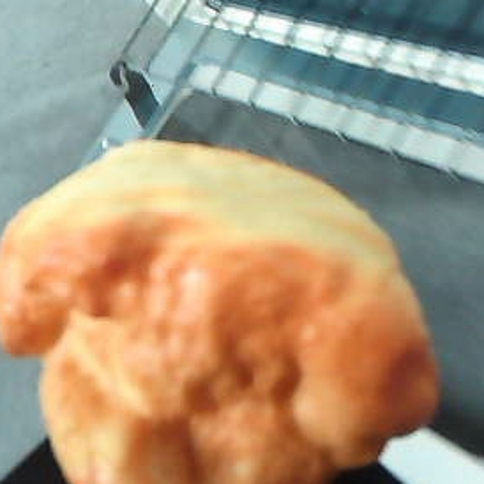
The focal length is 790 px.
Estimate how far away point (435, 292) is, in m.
0.329
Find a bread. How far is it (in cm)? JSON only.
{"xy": [216, 361], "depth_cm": 7.8}
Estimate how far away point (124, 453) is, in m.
0.077
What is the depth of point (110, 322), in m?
0.081
